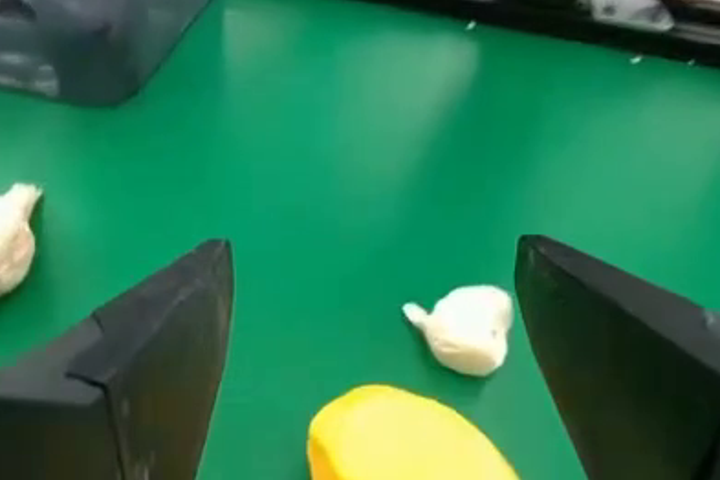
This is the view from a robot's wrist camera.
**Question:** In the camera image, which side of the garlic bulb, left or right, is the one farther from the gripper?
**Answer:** Right.

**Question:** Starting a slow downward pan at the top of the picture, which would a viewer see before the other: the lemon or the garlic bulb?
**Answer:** The garlic bulb.

